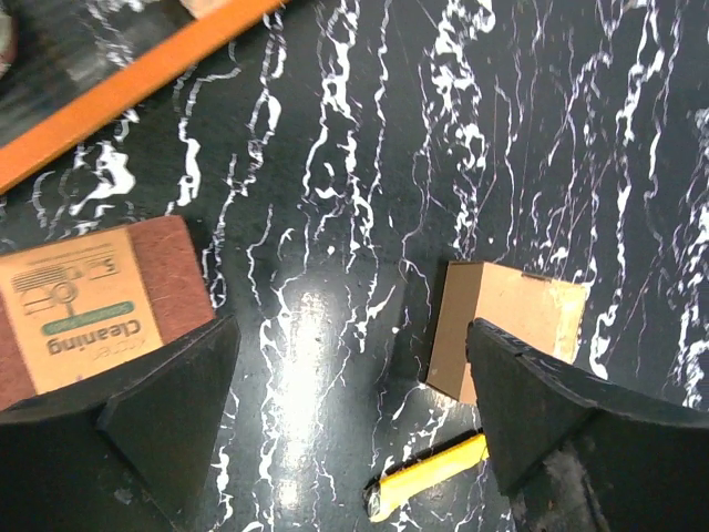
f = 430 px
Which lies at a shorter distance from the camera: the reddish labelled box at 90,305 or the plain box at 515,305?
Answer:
reddish labelled box
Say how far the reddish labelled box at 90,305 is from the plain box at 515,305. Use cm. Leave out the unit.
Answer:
30.3
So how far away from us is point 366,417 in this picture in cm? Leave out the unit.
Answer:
37.4
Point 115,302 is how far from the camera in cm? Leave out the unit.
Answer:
26.7
